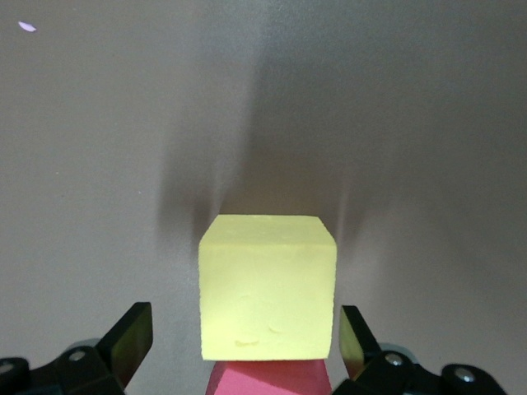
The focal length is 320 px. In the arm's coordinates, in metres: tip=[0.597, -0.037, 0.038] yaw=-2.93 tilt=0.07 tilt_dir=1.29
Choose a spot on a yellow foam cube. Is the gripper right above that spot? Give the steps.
Yellow foam cube: pixel (268, 265)
Spot straight below the gripper: (246, 321)
Offset right in the picture ≈ 0.013 m
Offset up in the picture ≈ 0.035 m
Picture right, in the arm's axes = (cos(yaw), sin(yaw)) = (cos(-2.93), sin(-2.93)) = (-0.978, -0.210)
Picture up, in the arm's axes = (-sin(yaw), cos(yaw)) = (0.210, -0.978)
Move = offset right · picture right + offset up · picture up = 0.013 · (-0.978, -0.210) + 0.035 · (0.210, -0.978) = (-0.005, -0.037) m
Target = tip + move = (0.597, -0.037) + (-0.005, -0.037) = (0.592, -0.074) m
Distance to move = √((-0.005)² + (-0.037)²) = 0.037 m
Lined up (within 0.02 m)? 0.037 ≥ 0.02, so no
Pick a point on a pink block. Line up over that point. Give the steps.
Pink block: pixel (262, 378)
Spot straight below the gripper: (246, 321)
Offset right in the picture ≈ 0.008 m
Offset up in the picture ≈ -0.023 m
Picture right, in the arm's axes = (cos(yaw), sin(yaw)) = (cos(-2.93), sin(-2.93)) = (-0.978, -0.210)
Picture up, in the arm's axes = (-sin(yaw), cos(yaw)) = (0.210, -0.978)
Move = offset right · picture right + offset up · picture up = 0.008 · (-0.978, -0.210) + (-0.023) · (0.210, -0.978) = (-0.013, 0.021) m
Target = tip + move = (0.597, -0.037) + (-0.013, 0.021) = (0.584, -0.016) m
Distance to move = √((-0.013)² + 0.021²) = 0.025 m
Already lined up (within 0.02 m)? 0.025 ≥ 0.02, so no
